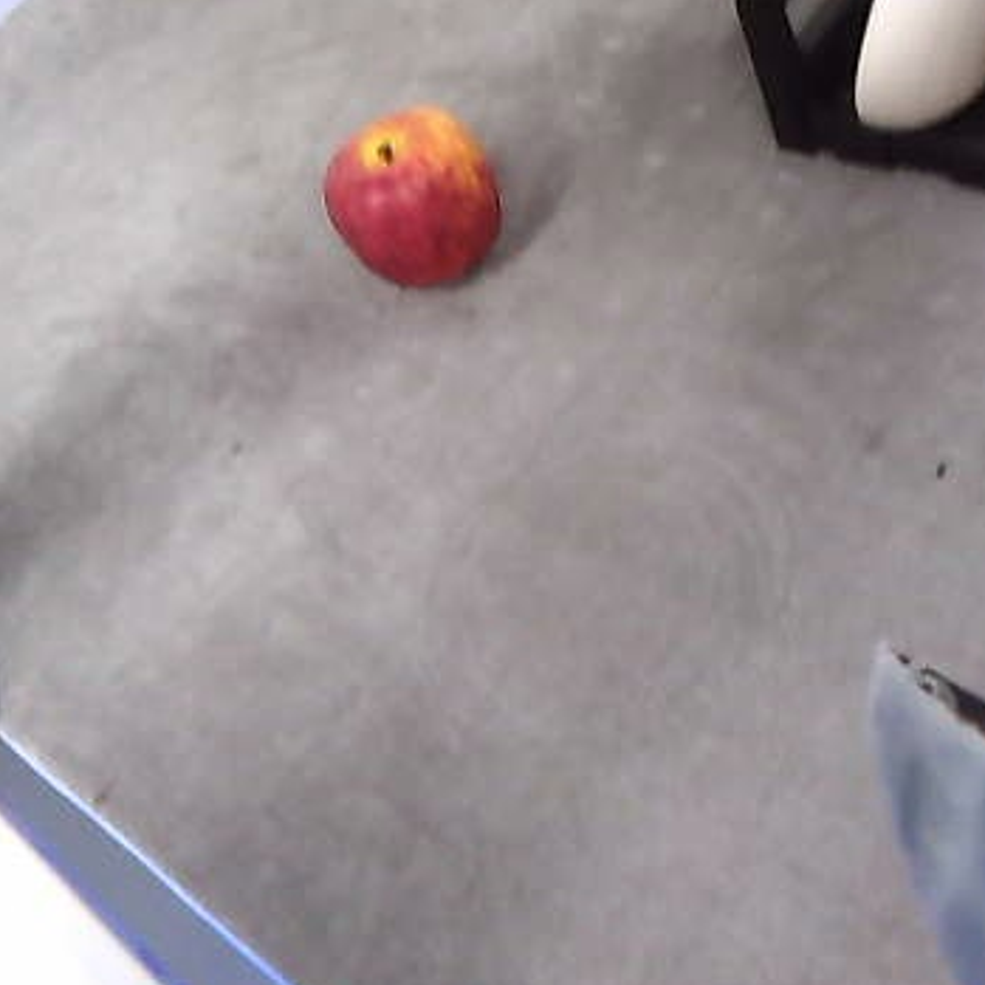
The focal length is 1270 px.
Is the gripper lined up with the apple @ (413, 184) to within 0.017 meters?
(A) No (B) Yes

A

